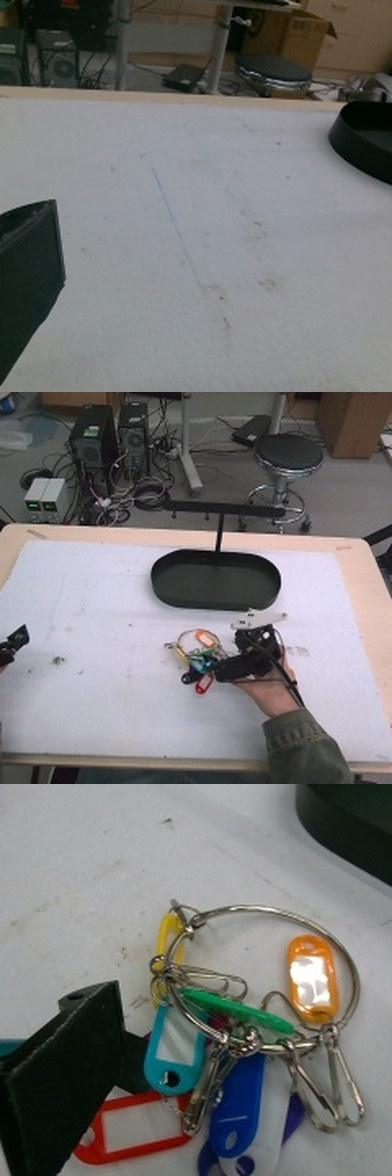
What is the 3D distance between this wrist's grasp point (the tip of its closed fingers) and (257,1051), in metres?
0.024

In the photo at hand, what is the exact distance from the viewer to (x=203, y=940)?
18.9 cm

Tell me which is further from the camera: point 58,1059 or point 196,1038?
point 196,1038

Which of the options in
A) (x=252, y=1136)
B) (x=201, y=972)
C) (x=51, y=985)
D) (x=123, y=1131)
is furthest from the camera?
(x=51, y=985)

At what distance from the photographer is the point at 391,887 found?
185 mm

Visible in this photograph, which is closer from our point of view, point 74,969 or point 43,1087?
point 43,1087

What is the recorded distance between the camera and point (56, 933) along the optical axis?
0.698ft

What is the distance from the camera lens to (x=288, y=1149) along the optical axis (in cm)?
12.7

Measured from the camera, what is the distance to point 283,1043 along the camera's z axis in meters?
0.127

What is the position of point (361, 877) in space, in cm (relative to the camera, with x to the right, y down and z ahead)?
(9.6, -5.9, 19.3)

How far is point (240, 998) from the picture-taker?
0.526 ft

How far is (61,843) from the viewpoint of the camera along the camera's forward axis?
10.32 inches

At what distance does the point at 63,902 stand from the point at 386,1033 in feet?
0.634

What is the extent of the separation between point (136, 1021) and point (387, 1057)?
11.2 cm

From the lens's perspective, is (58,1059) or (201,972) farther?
(201,972)

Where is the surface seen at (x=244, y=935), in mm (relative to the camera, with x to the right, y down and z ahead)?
(26, -24, 186)

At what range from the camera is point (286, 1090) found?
130mm

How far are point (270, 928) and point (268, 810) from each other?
0.109 metres

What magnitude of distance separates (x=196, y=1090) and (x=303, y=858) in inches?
6.05

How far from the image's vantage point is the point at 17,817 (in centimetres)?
29.1

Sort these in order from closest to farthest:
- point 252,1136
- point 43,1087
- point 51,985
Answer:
point 43,1087, point 252,1136, point 51,985

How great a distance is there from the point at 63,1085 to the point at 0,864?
0.235 meters

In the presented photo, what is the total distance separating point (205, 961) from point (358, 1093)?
0.095 metres

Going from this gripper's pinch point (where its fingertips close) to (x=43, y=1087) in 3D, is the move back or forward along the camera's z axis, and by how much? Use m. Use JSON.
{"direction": "back", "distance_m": 0.043}

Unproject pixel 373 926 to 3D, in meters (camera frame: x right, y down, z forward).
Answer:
(0.092, -0.028, 0.173)

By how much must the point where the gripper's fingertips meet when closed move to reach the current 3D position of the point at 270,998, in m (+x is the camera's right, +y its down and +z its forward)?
(0.007, 0.002, 0.052)

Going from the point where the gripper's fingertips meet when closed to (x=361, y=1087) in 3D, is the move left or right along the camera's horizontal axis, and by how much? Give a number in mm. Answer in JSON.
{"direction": "right", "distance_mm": 39}
